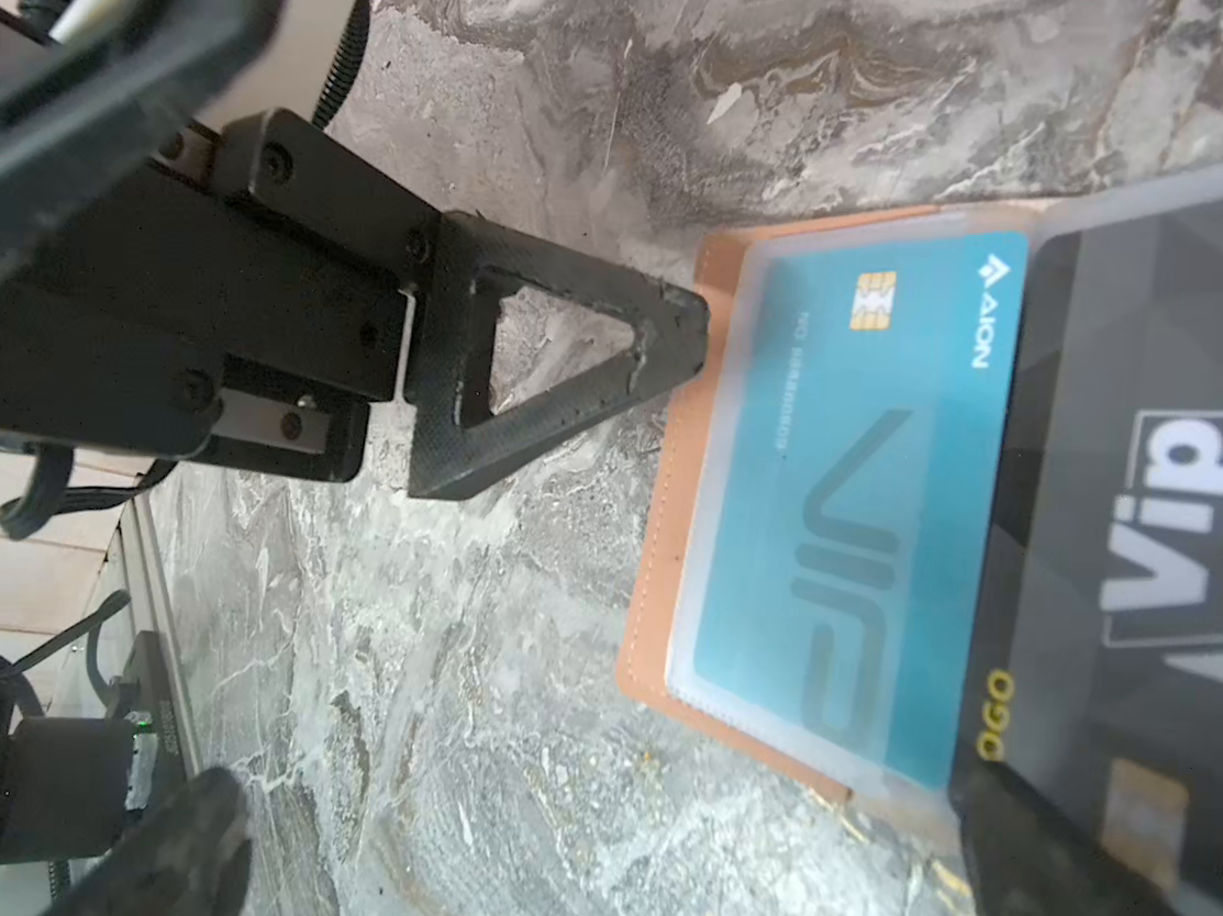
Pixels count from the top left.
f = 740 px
- the blue credit card at pixel (x=866, y=445) real-world length: 8.5 cm.
- viewer distance to the blue credit card at pixel (x=866, y=445): 13.4 cm.
